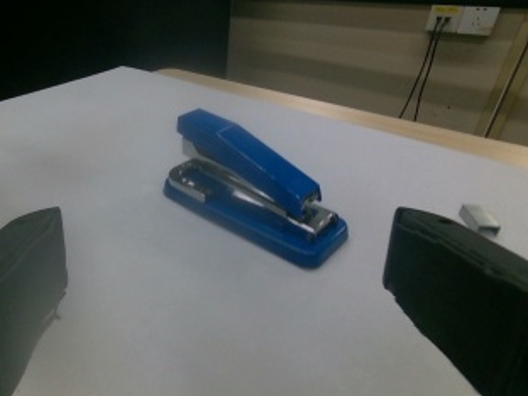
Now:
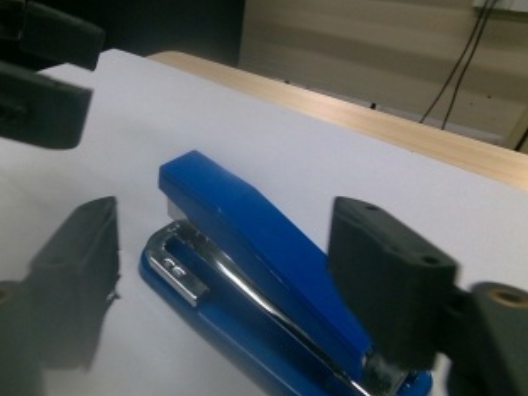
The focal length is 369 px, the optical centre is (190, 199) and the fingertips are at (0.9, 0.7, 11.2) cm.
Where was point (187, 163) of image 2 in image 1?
[195, 114]
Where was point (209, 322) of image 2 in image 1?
[213, 210]
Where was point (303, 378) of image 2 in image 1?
[273, 229]
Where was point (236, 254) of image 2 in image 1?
[228, 162]
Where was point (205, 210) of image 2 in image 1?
[207, 138]
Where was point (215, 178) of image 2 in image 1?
[214, 120]
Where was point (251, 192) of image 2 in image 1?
[237, 126]
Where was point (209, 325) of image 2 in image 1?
[213, 212]
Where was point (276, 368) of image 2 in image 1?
[255, 225]
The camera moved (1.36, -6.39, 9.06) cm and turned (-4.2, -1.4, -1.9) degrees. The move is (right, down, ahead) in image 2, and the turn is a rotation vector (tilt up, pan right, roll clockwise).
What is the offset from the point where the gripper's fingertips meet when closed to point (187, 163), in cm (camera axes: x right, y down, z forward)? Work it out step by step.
Same point in image 1: (195, 114)
Lens distortion: small
Without the rotation = (195, 114) rotated by (4.2, 1.4, 1.9) degrees = (208, 85)
Parallax in y = 85 - 163 = -78 px
Pixels from centre = 85 - 199 = -114 px
Depth = (focal length × move down - pixels from centre × move ahead) / parallax = (369 × (-6.39) - (-114) × 9.06) / (-78) = (-2357.91 - (-1032.84)) / (-78) = -1325.07 / (-78) = 17.0 cm
Right of the camera = (x - centre x) × depth / focal length = (187 - 190) × 17.0 / 369 = -0.1 cm
Down from the camera = (y - centre y) × depth / focal length = (163 - 199) × 17.0 / 369 = -1.7 cm
From the fingertips = (right, down, depth) - fingertips = (-0.1, -1.7, 17.0) - (0.9, 0.7, 11.2) = (-1.0, -2.4, 5.8) cm
If I closed now, would that point be between the fingertips? no
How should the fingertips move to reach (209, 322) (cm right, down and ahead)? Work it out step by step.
Same point in image 1: (213, 210)
Lens distortion: small
Without the rotation = (213, 210) rotated by (4.2, 1.4, 1.9) degrees = (222, 184)
Parallax in y = 184 - 322 = -138 px
Pixels from centre = 184 - 199 = -15 px
Depth = (focal length × move down - pixels from centre × move ahead) / parallax = (369 × (-6.39) - (-15) × 9.06) / (-138) = (-2357.91 - (-135.9)) / (-138) = -2222.01 / (-138) = 16.1 cm
Right of the camera = (x - centre x) × depth / focal length = (209 - 190) × 16.1 / 369 = 0.8 cm
Down from the camera = (y - centre y) × depth / focal length = (322 - 199) × 16.1 / 369 = 5.4 cm
From the fingertips = (right, down, depth) - fingertips = (0.8, 5.4, 16.1) - (0.9, 0.7, 11.2) = (-0.1, 4.7, 4.9) cm
If I closed now, would that point be between the fingertips? no
